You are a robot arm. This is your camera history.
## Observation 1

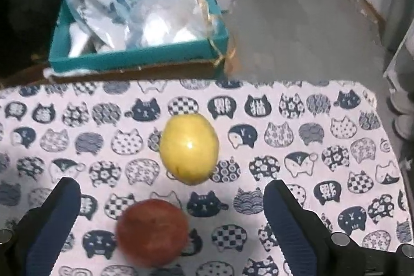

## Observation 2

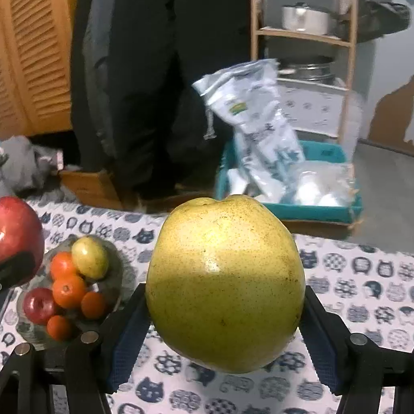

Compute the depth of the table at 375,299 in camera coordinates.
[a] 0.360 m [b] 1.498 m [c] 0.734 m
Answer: a
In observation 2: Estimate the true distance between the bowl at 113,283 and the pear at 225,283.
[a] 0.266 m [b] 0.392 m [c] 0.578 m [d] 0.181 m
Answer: b
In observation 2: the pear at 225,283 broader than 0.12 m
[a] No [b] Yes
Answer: a
